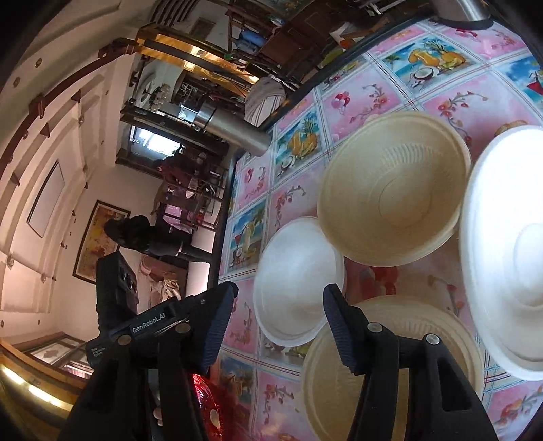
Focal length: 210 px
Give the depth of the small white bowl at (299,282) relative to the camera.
Around 0.254 metres.
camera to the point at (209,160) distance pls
Around 3.266 metres.
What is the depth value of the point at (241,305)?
Around 0.353 metres.
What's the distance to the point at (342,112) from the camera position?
Around 0.282 metres.
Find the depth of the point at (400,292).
Around 0.151 metres.
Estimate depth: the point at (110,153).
Around 3.503 metres.
